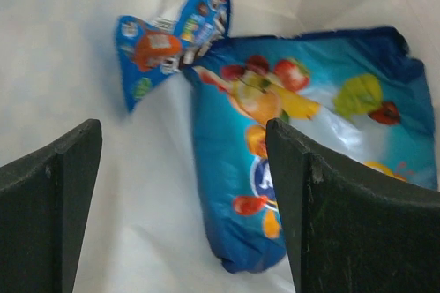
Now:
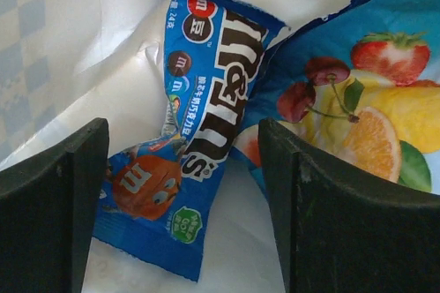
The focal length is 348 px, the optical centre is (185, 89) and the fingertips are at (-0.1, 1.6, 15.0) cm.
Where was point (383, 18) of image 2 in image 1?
[301, 53]
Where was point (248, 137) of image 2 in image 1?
[202, 71]
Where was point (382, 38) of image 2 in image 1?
[295, 62]
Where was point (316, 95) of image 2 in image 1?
[245, 75]
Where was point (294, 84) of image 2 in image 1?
[235, 64]
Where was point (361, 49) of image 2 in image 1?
[283, 63]
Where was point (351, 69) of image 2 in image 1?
[270, 72]
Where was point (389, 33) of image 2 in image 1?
[300, 62]
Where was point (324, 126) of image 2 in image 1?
[245, 89]
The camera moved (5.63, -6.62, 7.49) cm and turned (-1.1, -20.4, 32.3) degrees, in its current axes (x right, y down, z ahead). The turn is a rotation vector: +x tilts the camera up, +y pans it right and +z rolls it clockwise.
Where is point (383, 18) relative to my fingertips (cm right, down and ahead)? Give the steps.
Same point in image 1: (301, 53)
Lens distortion: small
Without the rotation = (301, 53) rotated by (1.1, 20.4, -32.3) degrees = (407, -67)
Parallax in y = -67 − 18 = -85 px
Pixels from centre = -67 − 89 = -156 px
Depth = (focal length × move down − pixels from centre × move ahead) / parallax = (348 × (-6.62) − (-156) × 7.49) / (-85) = (-2303.76 − (-1168.44)) / (-85) = -1135.32 / (-85) = 13.4 cm
Right of the camera = (x − centre x) × depth / focal length = (383 − 185) × 13.4 / 348 = 7.6 cm
Down from the camera = (y − centre y) × depth / focal length = (18 − 89) × 13.4 / 348 = -2.7 cm
From the fingertips = (right, down, depth) − fingertips = (7.6, -2.7, 13.4) − (-0.1, 1.6, 15.0) = (7.7, -4.3, -1.6) cm
Between the fingers? no
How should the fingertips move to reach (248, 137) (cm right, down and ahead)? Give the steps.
Same point in image 1: (202, 71)
Lens distortion: small
Without the rotation = (202, 71) rotated by (1.1, 20.4, -32.3) degrees = (311, 20)
Parallax in y = 20 − 137 = -117 px
Pixels from centre = 20 − 89 = -69 px
Depth = (focal length × move down − pixels from centre × move ahead) / parallax = (348 × (-6.62) − (-69) × 7.49) / (-117) = (-2303.76 − (-516.81)) / (-117) = -1786.95 / (-117) = 15.3 cm
Right of the camera = (x − centre x) × depth / focal length = (248 − 185) × 15.3 / 348 = 2.8 cm
Down from the camera = (y − centre y) × depth / focal length = (137 − 89) × 15.3 / 348 = 2.1 cm
From the fingertips = (right, down, depth) − fingertips = (2.8, 2.1, 15.3) − (-0.1, 1.6, 15.0) = (2.9, 0.5, 0.3) cm
Between the fingers? maybe
